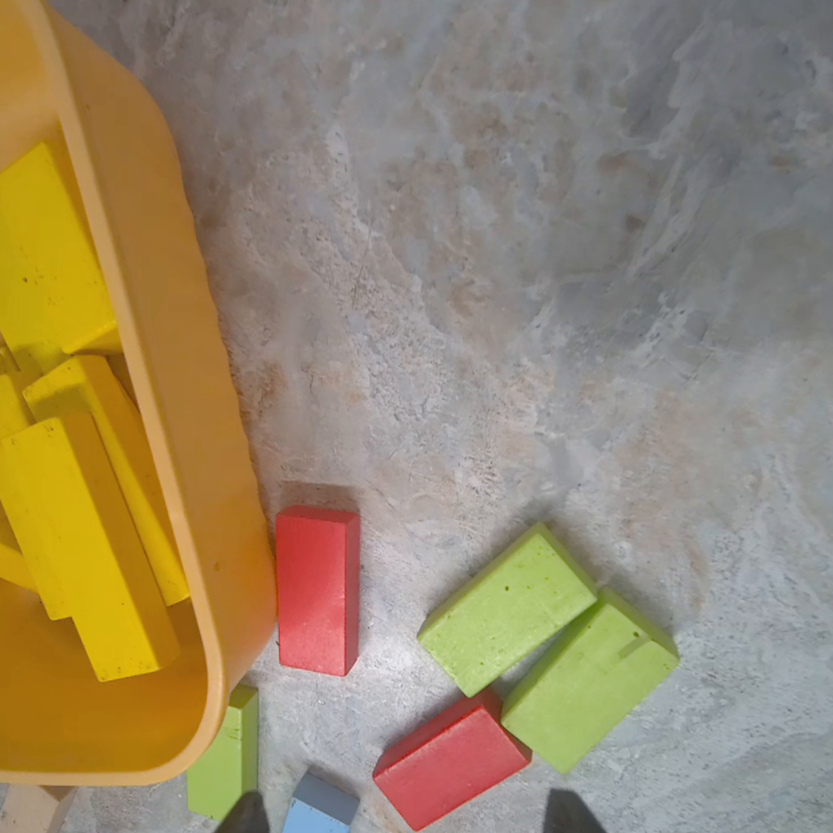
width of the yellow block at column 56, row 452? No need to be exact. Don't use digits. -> Three centimetres
